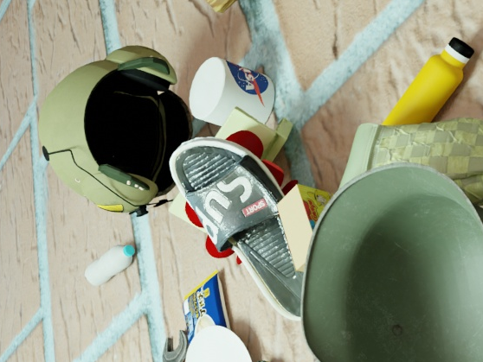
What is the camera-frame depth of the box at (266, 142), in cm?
110.6
